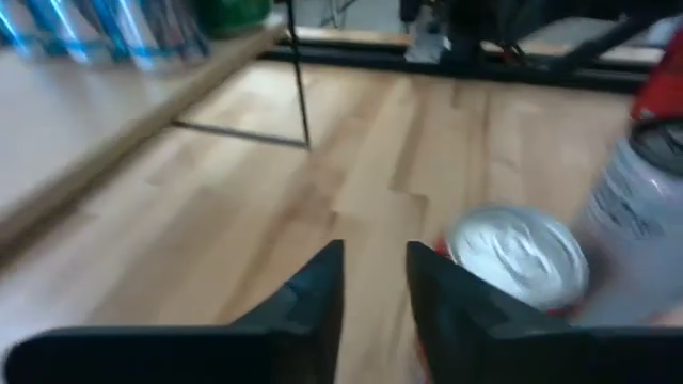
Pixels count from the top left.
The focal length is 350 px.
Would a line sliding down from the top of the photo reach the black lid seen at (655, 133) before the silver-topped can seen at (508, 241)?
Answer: yes
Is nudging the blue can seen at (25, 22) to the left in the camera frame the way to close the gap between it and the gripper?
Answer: no
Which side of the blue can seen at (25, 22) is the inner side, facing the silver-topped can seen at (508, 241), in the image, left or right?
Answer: right
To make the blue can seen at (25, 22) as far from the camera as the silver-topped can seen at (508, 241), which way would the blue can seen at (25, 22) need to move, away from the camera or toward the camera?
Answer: toward the camera
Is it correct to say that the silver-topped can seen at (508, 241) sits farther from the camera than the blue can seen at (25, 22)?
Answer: no
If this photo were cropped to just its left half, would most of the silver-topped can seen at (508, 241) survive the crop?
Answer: no
